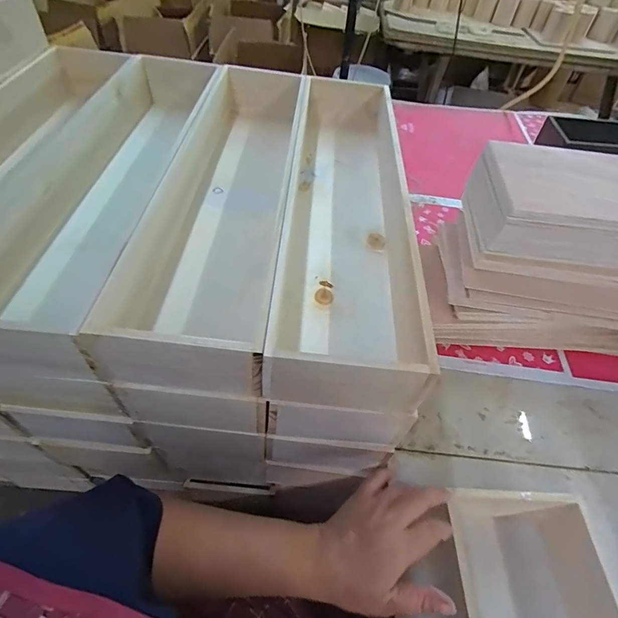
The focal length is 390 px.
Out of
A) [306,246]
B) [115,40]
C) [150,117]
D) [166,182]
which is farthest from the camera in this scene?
[115,40]

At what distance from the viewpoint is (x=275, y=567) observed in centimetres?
30.8

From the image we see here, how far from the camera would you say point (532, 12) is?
5.004 ft

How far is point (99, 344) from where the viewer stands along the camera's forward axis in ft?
1.01

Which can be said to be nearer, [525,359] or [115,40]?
[525,359]

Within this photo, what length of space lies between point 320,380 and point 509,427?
0.32 m

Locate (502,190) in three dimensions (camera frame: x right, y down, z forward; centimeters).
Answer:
(21.9, -13.4, 43.8)

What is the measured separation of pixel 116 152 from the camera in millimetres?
576

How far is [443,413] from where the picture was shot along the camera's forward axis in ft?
1.66

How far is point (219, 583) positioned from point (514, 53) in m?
1.90

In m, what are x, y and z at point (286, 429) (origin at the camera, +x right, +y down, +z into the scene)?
(-0.023, 0.125, 0.400)

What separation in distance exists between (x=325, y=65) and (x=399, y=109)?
4.183 ft

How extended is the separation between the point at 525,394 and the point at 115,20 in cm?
171.0

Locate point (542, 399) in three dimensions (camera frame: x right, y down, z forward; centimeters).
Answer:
(32.0, 12.3, 52.8)

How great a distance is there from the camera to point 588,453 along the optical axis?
488 millimetres

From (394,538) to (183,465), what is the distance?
31.6 centimetres

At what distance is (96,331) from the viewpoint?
0.30 meters

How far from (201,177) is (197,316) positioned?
0.24m

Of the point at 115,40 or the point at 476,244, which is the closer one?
the point at 476,244

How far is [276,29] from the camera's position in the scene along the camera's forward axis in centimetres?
137.0

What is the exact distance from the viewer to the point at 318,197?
559mm

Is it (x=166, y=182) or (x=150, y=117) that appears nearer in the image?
(x=166, y=182)

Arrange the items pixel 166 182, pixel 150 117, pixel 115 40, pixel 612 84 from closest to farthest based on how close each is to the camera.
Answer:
pixel 166 182
pixel 150 117
pixel 115 40
pixel 612 84
